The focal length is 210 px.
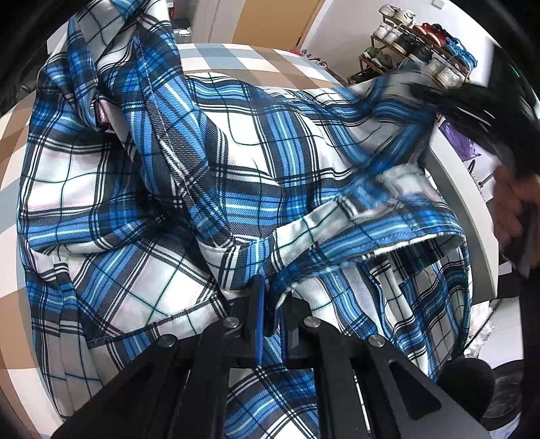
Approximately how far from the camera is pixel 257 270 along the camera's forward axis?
0.113 meters

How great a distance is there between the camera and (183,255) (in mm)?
110

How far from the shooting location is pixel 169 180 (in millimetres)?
91

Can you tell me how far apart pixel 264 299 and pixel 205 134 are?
0.088 metres

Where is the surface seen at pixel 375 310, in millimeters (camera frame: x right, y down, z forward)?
(78, 58, 131)

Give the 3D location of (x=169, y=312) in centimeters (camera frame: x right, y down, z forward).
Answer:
(-5.2, 4.3, 9.4)

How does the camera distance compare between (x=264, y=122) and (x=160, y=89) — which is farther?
(x=264, y=122)

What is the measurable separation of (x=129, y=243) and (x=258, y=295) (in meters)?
0.080

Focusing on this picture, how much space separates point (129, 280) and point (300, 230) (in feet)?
0.361

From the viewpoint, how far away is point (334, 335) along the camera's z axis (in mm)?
70

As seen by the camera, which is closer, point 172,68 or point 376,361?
point 376,361

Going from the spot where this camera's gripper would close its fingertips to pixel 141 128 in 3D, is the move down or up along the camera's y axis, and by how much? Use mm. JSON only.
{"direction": "up", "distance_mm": 85}

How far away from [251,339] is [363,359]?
1.76 inches

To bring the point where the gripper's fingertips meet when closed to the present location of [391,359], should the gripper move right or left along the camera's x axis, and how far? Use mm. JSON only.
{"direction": "right", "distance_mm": 43}

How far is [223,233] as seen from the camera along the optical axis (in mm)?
106

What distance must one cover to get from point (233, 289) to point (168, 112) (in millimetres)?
99

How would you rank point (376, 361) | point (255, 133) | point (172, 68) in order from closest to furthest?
point (376, 361), point (172, 68), point (255, 133)

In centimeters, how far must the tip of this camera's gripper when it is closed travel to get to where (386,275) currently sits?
9.8

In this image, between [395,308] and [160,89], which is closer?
[160,89]

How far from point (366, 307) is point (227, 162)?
0.130m

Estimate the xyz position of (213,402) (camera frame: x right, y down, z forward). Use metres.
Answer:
(-0.015, 0.046, 0.040)

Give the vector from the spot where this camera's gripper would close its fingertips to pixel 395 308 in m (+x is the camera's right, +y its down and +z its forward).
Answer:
(0.106, 0.030, 0.012)

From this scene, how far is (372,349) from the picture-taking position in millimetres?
61

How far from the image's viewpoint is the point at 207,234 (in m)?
0.103

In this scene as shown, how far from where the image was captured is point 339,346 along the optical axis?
6.3cm

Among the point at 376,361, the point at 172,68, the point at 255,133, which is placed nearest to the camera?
the point at 376,361

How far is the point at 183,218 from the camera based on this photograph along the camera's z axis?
0.104 m
